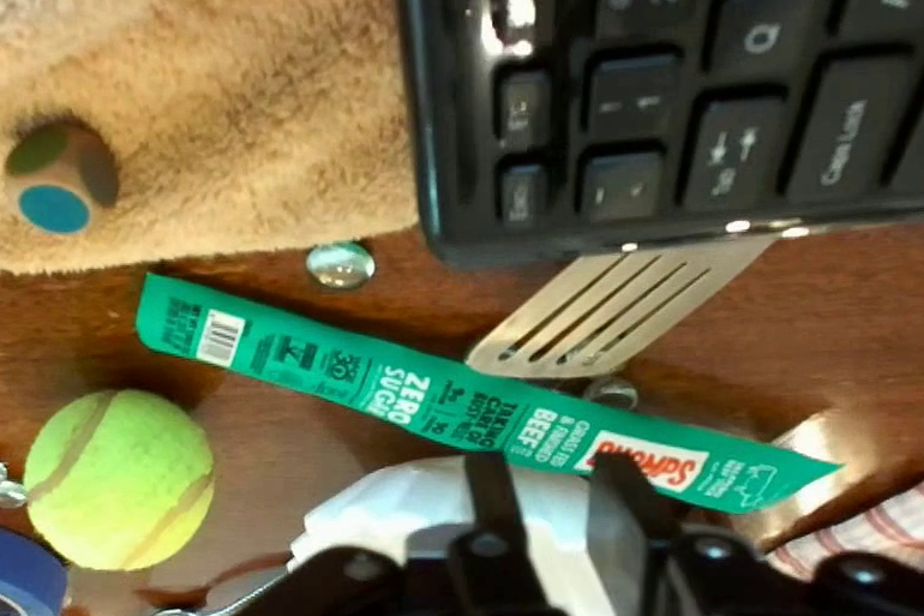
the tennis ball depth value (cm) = 28.3
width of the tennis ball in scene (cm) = 6.3
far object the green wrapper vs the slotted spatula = green wrapper
